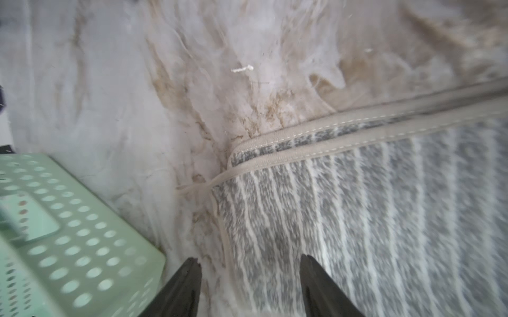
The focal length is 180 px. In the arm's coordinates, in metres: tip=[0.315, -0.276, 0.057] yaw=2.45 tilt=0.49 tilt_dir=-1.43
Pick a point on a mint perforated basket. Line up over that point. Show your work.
Mint perforated basket: at (80, 265)
Spot straight below the gripper: (272, 227)
Error right in the image ~ -0.148 m
Error up in the image ~ -0.033 m
Image right, in the arm's axes = (cos(yaw), sin(yaw)) = (cos(2.45), sin(2.45)) = (-0.770, 0.638)
Image up, in the arm's axes = (-sin(yaw), cos(yaw)) = (-0.638, -0.770)
Move = error right * image right + error up * image up = -0.148 * (-0.770, 0.638) + (-0.033) * (-0.638, -0.770) = (0.135, -0.069) m
Target = tip + move = (0.315, -0.276) + (0.135, -0.069) = (0.450, -0.345) m
Length of the move = sqrt(0.135**2 + (-0.069)**2) = 0.152 m
Lined up before moving (within 0.02 m)? 0.152 >= 0.02, so no
